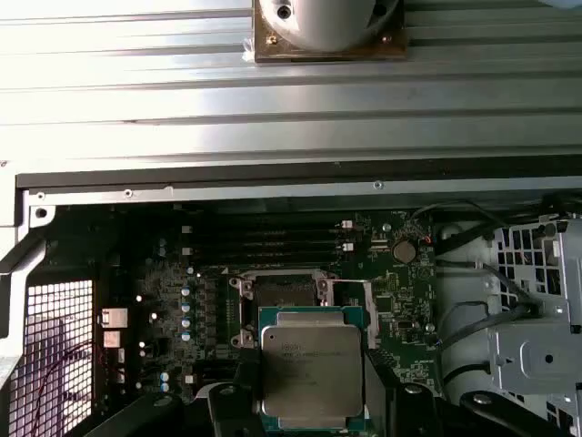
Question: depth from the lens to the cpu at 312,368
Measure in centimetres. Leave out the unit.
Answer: 15.1

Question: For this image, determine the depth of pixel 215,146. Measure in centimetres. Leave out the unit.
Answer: 36.6

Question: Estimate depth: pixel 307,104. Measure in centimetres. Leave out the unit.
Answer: 37.1

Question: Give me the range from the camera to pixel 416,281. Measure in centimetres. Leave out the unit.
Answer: 33.8

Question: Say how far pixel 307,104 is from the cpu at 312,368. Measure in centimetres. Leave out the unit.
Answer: 28.6

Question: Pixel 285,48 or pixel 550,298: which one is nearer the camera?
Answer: pixel 550,298

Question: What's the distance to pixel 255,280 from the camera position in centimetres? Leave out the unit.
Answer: 33.9

